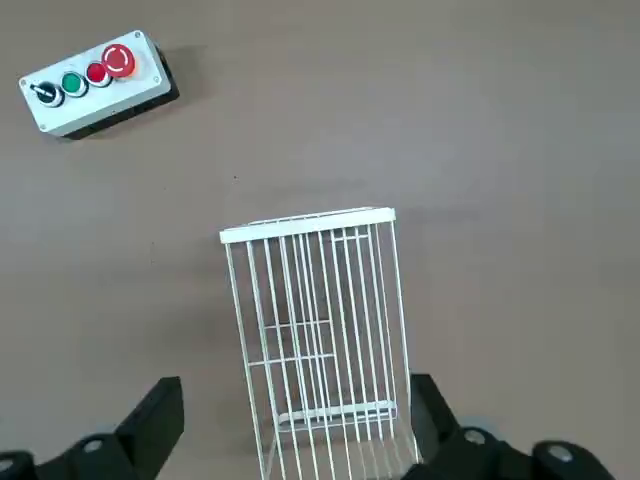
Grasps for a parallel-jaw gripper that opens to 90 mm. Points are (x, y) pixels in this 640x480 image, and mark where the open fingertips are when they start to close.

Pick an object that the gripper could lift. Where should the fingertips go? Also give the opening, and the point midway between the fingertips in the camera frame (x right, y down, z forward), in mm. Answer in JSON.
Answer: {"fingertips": [[305, 208], [310, 240]], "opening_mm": 35, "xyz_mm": [-14, -18, 411]}

